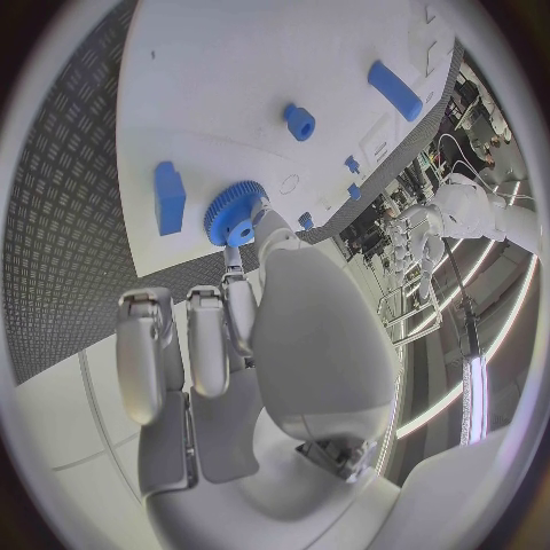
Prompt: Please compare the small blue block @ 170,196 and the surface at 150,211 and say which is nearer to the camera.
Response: small blue block @ 170,196

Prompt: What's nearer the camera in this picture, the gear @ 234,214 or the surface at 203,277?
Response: gear @ 234,214

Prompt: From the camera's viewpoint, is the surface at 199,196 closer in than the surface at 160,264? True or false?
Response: True.

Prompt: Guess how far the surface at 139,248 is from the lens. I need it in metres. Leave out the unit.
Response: 0.099

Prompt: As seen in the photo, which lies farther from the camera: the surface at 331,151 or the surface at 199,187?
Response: surface at 331,151

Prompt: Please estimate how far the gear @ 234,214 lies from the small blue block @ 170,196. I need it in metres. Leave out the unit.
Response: 0.068

